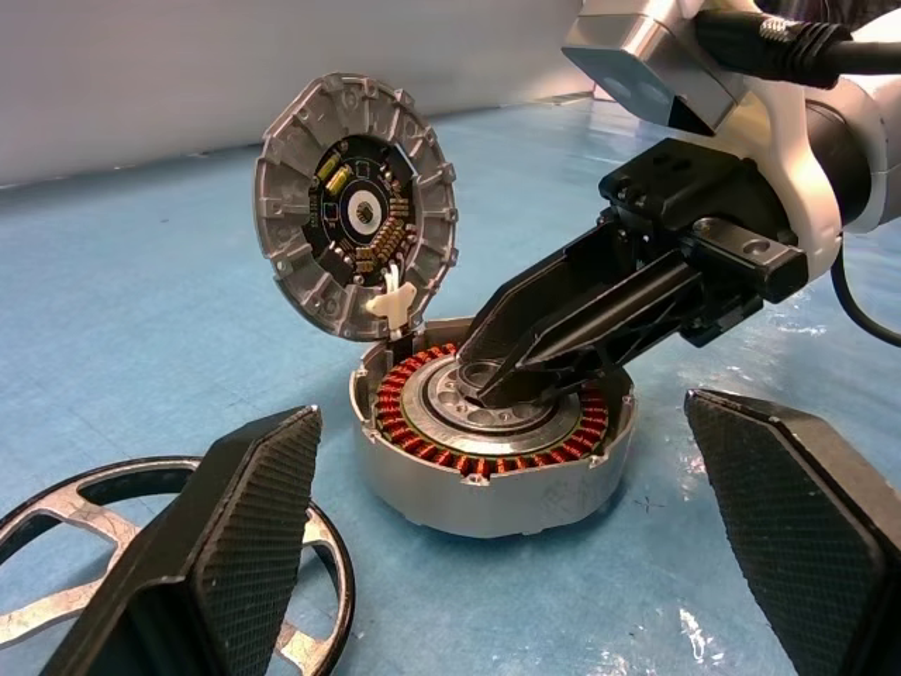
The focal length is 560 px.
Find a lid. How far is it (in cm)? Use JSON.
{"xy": [355, 210], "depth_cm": 19.9}
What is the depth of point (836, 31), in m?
0.114
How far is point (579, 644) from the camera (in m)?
0.148
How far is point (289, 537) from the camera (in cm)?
8.8
